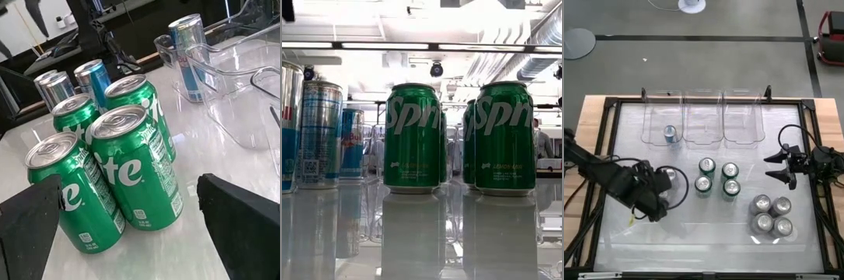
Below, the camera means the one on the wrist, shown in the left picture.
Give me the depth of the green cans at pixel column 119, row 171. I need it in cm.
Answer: 21.9 cm.
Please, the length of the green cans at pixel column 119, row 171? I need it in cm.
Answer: 12.8 cm.
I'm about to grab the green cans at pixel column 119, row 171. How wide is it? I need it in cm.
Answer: 6.0 cm.
